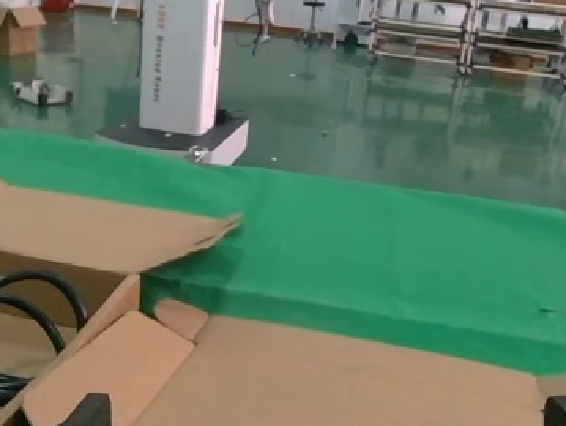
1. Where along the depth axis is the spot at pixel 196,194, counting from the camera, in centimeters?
Around 70.9 centimeters.
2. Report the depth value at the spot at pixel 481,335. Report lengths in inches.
Around 19.2 inches.
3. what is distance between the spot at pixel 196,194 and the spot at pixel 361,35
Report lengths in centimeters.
Around 586.1 centimeters.
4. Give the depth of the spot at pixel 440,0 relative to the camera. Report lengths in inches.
Around 224.8 inches.
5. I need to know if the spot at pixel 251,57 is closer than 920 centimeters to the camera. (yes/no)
Yes.
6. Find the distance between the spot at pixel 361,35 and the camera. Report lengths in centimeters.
Around 621.2 centimeters.
